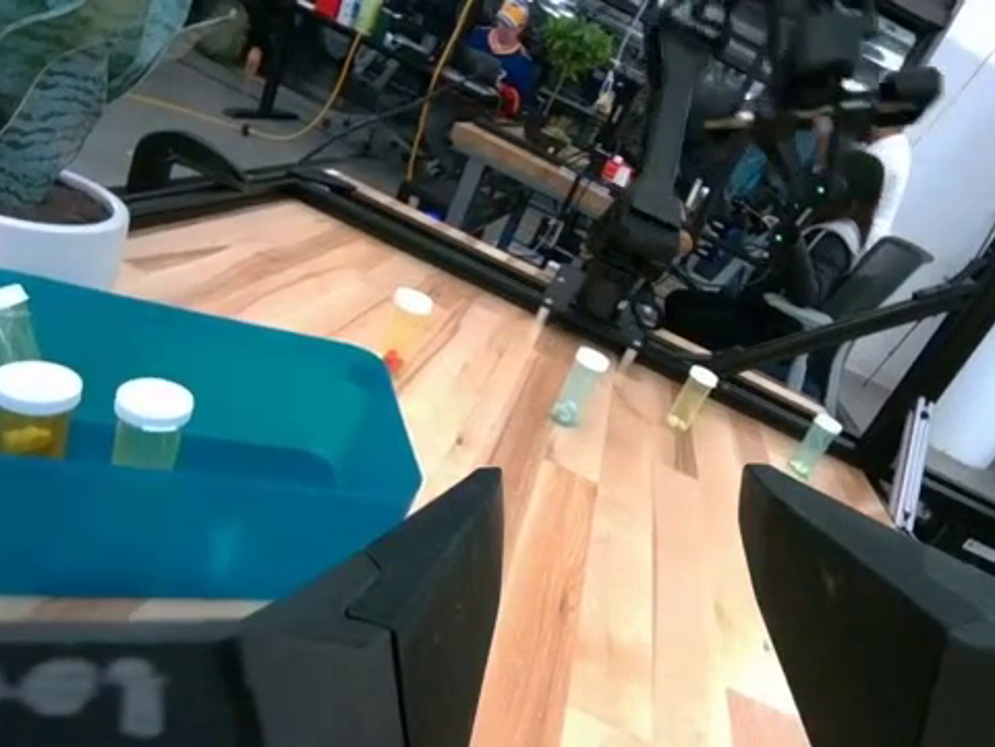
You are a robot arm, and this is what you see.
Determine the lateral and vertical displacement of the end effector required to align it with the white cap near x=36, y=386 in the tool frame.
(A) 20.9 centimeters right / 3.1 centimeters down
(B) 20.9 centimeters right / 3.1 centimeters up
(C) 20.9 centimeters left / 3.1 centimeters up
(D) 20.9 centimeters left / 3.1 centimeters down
(D)
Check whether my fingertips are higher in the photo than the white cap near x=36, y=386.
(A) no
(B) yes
(A)
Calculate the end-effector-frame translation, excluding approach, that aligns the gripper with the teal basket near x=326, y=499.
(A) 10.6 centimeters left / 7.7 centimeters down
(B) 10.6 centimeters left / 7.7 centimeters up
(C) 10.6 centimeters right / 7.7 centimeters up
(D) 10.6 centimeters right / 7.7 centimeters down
(A)
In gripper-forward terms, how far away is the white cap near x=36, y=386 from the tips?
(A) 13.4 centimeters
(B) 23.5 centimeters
(A)
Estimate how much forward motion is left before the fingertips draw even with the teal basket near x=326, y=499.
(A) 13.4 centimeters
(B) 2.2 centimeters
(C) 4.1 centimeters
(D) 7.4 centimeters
(A)
